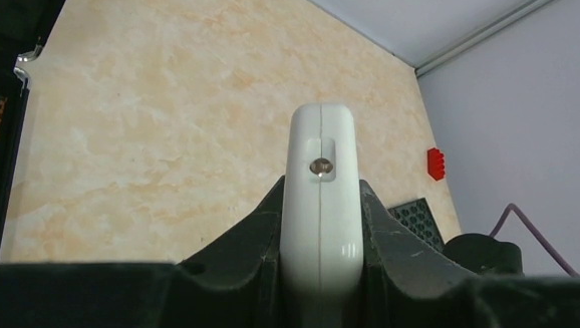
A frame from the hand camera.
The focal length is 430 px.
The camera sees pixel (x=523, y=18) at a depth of 92 cm.
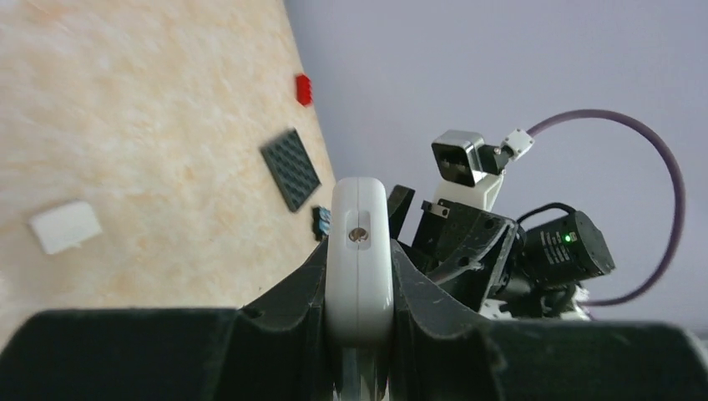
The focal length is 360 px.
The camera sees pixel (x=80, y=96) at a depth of 36 cm.
